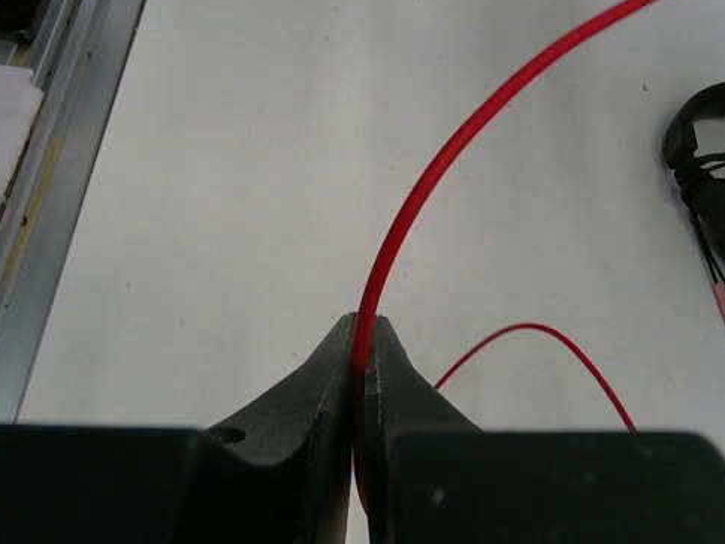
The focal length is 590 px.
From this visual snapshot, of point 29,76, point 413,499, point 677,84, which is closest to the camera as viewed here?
point 413,499

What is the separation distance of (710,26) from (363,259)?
0.467 m

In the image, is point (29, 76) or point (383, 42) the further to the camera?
point (383, 42)

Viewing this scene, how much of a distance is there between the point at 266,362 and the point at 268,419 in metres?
0.262

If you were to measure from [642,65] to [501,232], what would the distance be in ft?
0.828

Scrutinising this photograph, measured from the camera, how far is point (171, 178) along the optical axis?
1.235 ft

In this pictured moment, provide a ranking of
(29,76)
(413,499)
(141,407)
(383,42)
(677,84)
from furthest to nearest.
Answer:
(677,84), (383,42), (29,76), (141,407), (413,499)

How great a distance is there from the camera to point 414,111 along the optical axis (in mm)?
441

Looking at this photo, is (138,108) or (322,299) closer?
(322,299)

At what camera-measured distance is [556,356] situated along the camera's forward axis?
37.7cm

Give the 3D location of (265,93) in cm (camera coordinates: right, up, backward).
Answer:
(-6.9, 12.8, -42.0)

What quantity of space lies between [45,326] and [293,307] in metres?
0.135

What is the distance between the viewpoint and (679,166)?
0.442 metres

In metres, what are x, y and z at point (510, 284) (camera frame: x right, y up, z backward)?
(0.101, -0.009, -0.393)

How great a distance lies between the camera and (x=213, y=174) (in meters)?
0.384

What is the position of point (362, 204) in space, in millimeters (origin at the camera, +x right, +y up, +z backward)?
(0, 46, -397)

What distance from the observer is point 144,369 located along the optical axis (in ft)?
1.063

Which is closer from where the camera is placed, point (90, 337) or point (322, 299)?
point (90, 337)

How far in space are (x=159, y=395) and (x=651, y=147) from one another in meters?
0.421

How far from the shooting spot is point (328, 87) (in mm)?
434

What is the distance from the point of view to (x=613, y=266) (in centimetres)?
41.7

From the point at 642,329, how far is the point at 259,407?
37.5cm

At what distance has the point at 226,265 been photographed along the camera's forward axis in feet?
1.178
